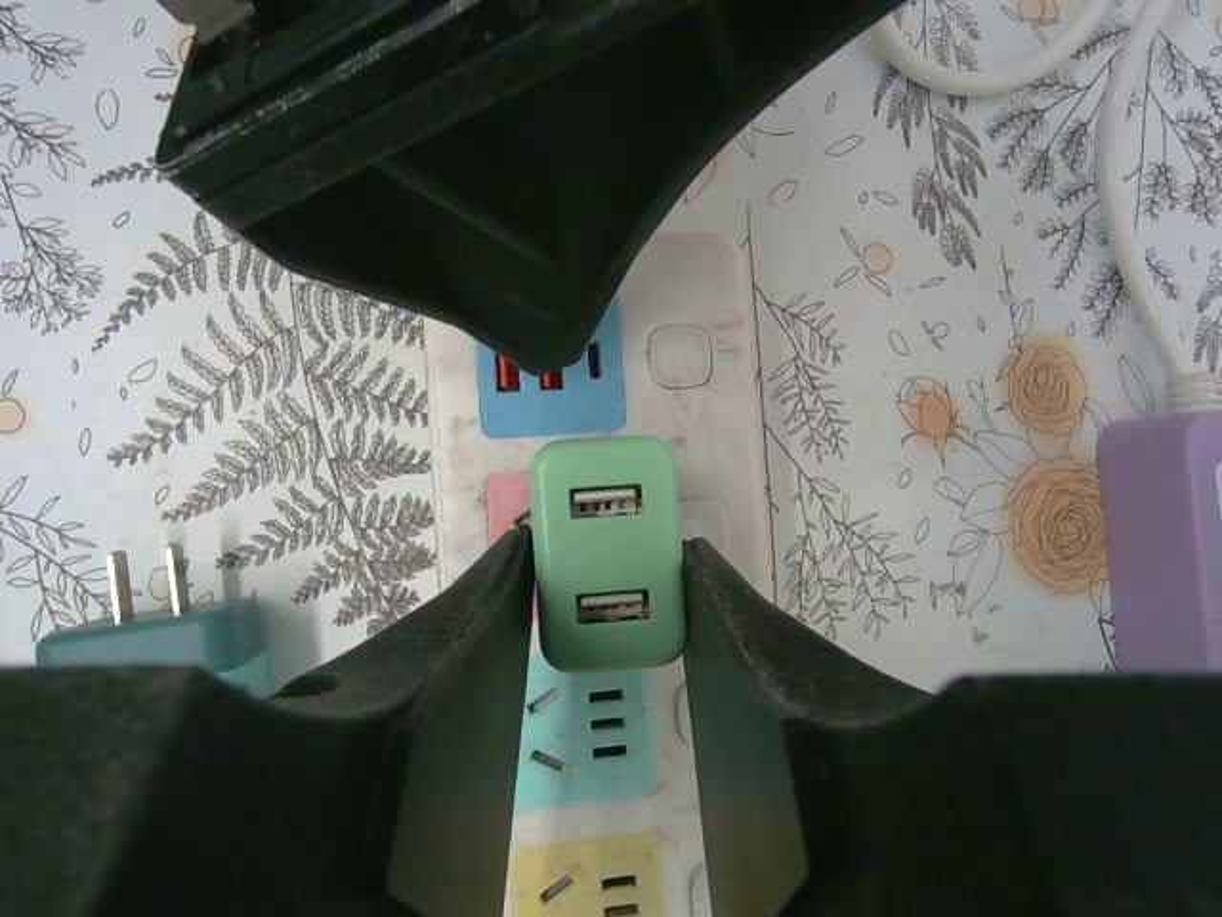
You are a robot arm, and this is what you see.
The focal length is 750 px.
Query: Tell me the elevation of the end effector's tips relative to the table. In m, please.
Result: The tips are 0.055 m up.
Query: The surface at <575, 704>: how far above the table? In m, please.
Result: Its height is 0.030 m.
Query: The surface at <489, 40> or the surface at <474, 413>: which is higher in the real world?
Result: It's the surface at <489, 40>.
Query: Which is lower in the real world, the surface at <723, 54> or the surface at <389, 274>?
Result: The surface at <389, 274> is lower.
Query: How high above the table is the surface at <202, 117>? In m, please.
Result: It's 0.118 m up.
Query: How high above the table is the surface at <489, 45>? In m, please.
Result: Its height is 0.133 m.
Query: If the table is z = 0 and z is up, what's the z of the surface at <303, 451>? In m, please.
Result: It's 0.000 m up.
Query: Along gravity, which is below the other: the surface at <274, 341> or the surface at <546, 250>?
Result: It's the surface at <274, 341>.
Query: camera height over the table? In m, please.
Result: It's 0.204 m up.
